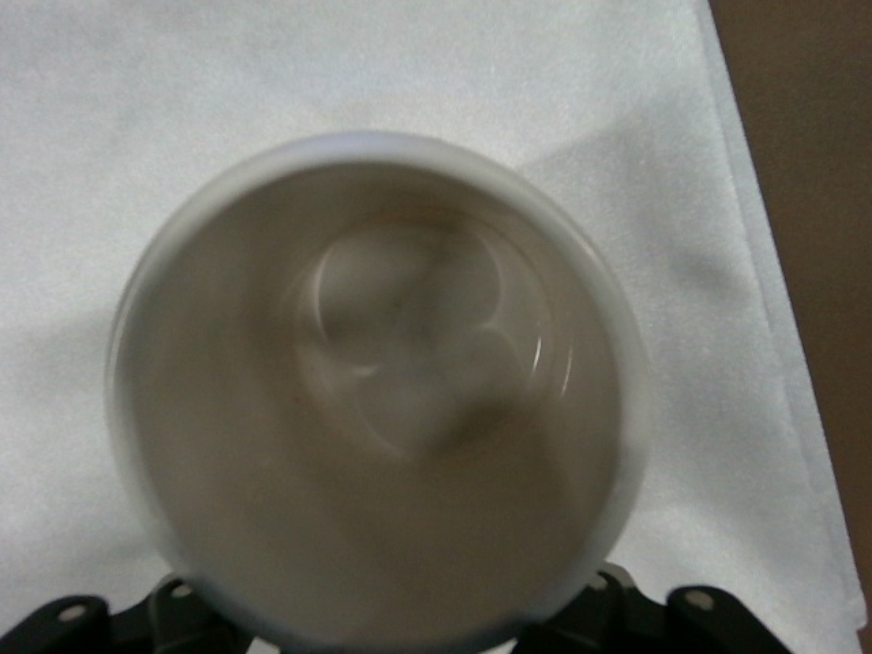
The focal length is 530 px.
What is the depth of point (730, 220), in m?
0.15
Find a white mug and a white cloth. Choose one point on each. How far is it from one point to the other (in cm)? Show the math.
White mug: at (376, 382), depth ≈ 16.6 cm
White cloth: at (131, 101), depth ≈ 16.8 cm
Offset across the image ≈ 12.0 cm
Depth offset = 16.8 - 16.6 = 0.2 cm
Total distance = √(offset across the image² + depth offset²) = √(12.0² + 0.2²) = 12.0 cm
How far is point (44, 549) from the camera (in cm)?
19.6
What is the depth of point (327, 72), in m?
0.16
